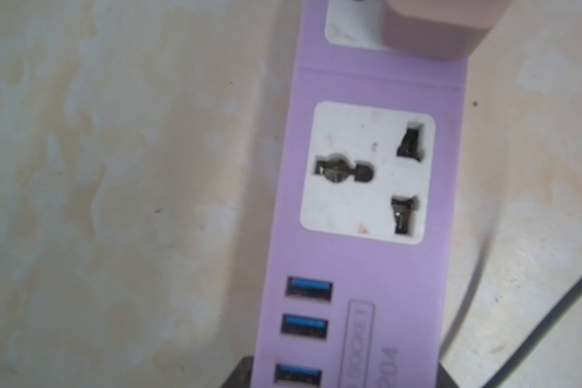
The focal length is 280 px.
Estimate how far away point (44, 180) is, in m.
0.103
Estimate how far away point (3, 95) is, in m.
0.106
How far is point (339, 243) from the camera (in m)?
0.069
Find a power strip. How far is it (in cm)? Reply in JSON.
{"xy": [367, 260], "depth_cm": 6.9}
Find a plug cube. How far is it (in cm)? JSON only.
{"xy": [431, 21], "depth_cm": 5.8}
